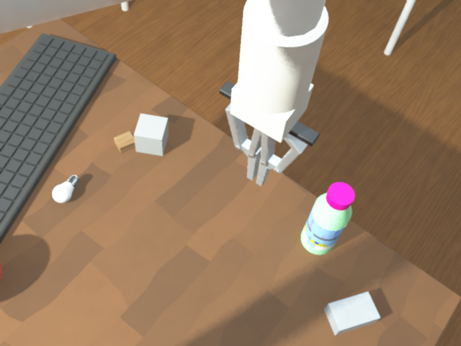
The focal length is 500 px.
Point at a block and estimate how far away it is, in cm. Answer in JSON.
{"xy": [124, 141], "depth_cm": 70.7}
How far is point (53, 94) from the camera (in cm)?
74.0
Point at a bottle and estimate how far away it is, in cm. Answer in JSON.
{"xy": [328, 219], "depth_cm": 57.8}
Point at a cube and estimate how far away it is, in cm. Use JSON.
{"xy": [151, 134], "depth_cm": 68.6}
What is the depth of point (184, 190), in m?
0.687
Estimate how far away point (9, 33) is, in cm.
192.1
